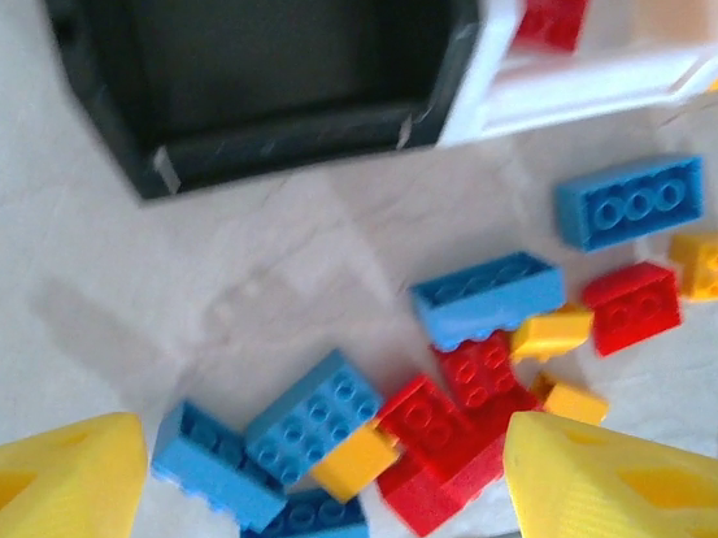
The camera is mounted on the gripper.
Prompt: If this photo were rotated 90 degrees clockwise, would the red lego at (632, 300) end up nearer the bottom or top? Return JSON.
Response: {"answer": "bottom"}

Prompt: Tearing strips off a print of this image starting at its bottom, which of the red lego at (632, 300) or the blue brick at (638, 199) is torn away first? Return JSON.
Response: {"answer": "the red lego"}

